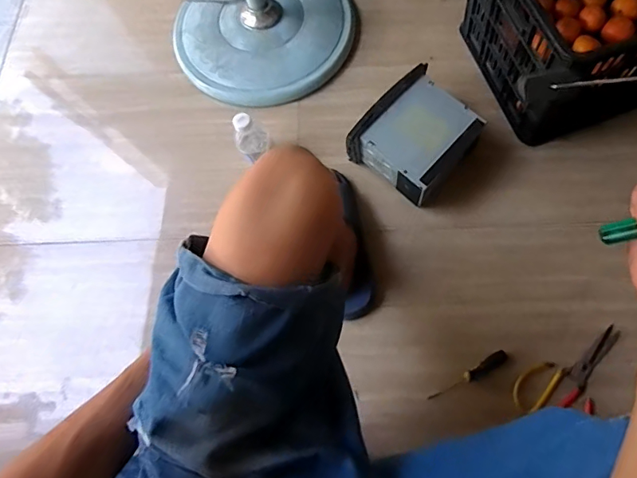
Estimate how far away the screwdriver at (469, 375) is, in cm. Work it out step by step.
Edges: (430, 400), (505, 350)
Actual size parallel to the image plane ≈ 15.3 cm
Size in the image = sqrt((505 - 430)^2 + (400 - 350)^2) = 90 px
Focal length ≈ 460 px
Depth = focal length * actual size / size in the image = 460 * 15.3 / 90 = 78.2 cm
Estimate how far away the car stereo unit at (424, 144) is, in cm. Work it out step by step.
Edges: (426, 65), (349, 160)
Actual size parallel to the image plane ≈ 23.5 cm
Size in the image = sqrt((426 - 349)^2 + (160 - 65)^2) = 122 px
Depth = focal length * actual size / size in the image = 460 * 23.5 / 122 = 88.6 cm
